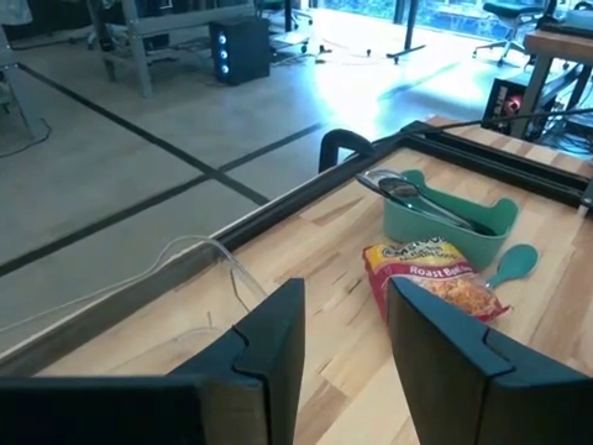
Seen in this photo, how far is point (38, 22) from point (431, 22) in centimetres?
459.3

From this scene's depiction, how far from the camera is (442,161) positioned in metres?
0.702

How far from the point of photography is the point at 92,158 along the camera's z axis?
2.597 metres

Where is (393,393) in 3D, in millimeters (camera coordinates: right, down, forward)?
(86, 151, 346)

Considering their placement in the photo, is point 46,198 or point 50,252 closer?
point 50,252

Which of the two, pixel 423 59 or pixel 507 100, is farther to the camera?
pixel 423 59

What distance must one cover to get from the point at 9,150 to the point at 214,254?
287.7 centimetres

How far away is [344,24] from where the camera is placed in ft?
18.049

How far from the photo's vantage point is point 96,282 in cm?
170.4

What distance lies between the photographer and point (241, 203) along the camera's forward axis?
2.174 m

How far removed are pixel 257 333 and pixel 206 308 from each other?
1.217 ft

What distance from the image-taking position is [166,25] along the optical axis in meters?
3.322

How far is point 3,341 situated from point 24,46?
448.6 centimetres

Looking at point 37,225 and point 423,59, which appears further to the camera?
point 423,59

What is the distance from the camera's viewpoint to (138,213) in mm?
2114

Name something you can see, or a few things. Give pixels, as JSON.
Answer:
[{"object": "teal container", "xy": [454, 223]}]

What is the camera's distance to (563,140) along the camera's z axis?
98.51 inches

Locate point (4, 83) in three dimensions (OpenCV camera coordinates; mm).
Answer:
(-2094, -997, 2952)
